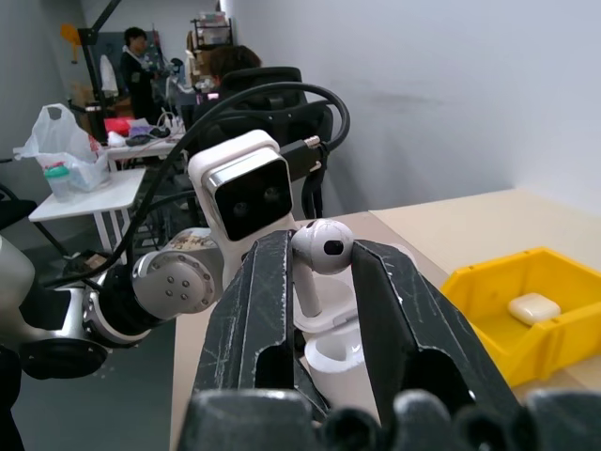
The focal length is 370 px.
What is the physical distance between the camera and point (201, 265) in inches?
10.56

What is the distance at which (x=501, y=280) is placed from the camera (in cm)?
42.6

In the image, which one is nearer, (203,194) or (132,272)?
(203,194)

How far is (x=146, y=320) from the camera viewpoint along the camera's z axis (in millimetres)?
303

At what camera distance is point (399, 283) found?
71 mm

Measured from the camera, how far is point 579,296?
40.8 centimetres

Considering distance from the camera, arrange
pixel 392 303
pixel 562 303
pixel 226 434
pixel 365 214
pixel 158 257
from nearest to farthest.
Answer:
1. pixel 226 434
2. pixel 392 303
3. pixel 158 257
4. pixel 562 303
5. pixel 365 214

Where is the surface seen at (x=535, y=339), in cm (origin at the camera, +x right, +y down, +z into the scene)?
(20.4, 9.9, 31.6)

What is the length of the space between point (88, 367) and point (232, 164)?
244 mm

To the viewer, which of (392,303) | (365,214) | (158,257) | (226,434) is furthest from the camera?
(365,214)

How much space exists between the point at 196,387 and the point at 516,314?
459 mm

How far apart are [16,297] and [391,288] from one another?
293 millimetres

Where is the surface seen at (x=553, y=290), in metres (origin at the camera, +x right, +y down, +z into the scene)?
(0.301, 0.078, 0.434)

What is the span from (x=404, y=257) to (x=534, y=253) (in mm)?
440

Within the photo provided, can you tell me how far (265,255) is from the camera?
8.1 cm

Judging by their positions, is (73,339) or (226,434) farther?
(73,339)

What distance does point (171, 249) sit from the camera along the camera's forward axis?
27.7 centimetres

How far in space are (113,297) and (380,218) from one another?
553 mm

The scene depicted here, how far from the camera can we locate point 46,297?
0.288m

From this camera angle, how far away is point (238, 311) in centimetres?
6.4

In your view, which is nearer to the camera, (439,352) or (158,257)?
(439,352)

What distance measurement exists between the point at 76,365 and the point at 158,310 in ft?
0.282

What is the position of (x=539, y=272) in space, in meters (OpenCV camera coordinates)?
(0.291, 0.058, 0.445)
